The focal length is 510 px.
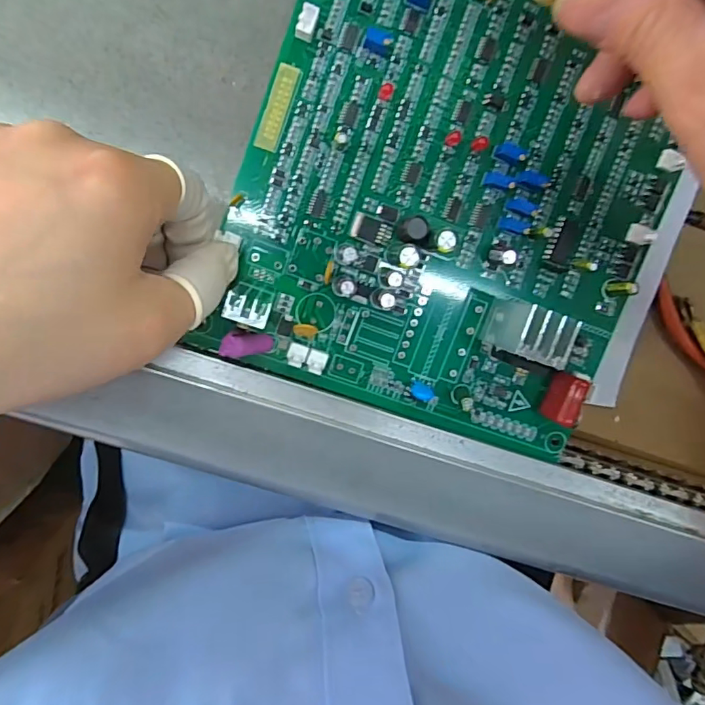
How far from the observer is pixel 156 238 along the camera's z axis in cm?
18.2

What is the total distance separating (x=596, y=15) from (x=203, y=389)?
0.605ft

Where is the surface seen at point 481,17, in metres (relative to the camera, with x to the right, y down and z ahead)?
(0.052, -0.136, 0.197)

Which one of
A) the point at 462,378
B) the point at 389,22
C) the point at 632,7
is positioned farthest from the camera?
the point at 462,378

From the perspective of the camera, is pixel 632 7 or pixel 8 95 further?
pixel 8 95

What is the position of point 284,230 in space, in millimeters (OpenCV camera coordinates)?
(-28, -51, 207)

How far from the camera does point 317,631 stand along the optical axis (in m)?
0.190

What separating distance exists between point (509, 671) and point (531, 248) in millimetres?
163

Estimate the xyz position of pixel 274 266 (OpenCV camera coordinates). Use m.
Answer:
(-0.033, -0.036, 0.210)

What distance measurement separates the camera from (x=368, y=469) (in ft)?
0.731

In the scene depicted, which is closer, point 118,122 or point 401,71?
point 401,71

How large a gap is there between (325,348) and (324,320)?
1.3 centimetres

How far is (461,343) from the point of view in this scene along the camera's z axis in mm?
227

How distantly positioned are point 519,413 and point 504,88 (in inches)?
5.52

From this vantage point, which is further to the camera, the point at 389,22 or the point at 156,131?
the point at 156,131

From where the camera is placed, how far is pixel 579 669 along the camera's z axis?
0.641 feet

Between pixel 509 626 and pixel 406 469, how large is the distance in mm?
69

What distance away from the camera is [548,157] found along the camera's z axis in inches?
8.35

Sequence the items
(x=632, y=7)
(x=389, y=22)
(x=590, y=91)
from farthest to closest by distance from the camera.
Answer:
(x=389, y=22) > (x=590, y=91) > (x=632, y=7)

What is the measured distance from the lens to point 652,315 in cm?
33.7

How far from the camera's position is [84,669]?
0.158 metres

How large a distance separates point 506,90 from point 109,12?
22.5cm

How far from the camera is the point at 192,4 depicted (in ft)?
0.891
